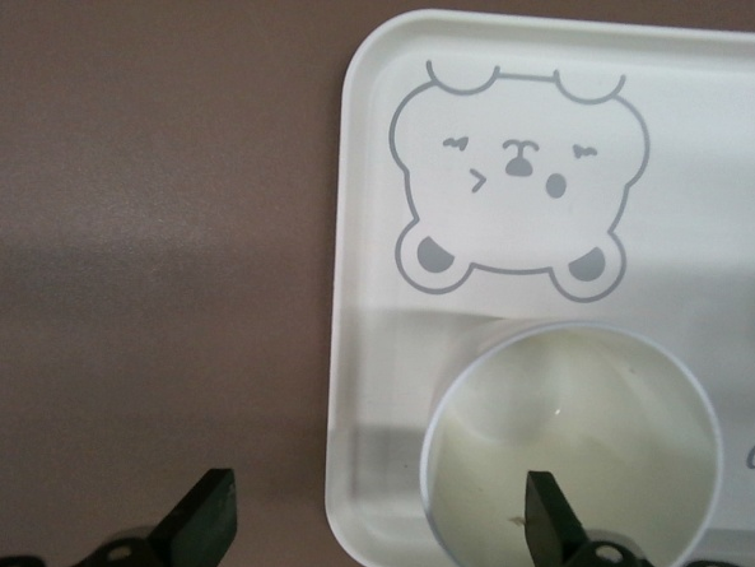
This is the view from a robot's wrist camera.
> My fingers need to get to the tray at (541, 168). Left or right, up or down, forward or back, by how much each? Use a full sentence.
The TCP reaches the tray after a tool-frame translation of 6.2 cm to the right, 11.6 cm up and 4.3 cm forward.
> I need to point straight at the cup. How much left/right, how much up/down? Use a full sentence.
You point straight at the cup after moving 8.2 cm to the right and 2.2 cm up.
> The cup: how far in front of the fingers, along the direction the hand points? Use a full sentence.
In the pointing direction, the distance still to close between the jaws and the cup is 3.5 cm.
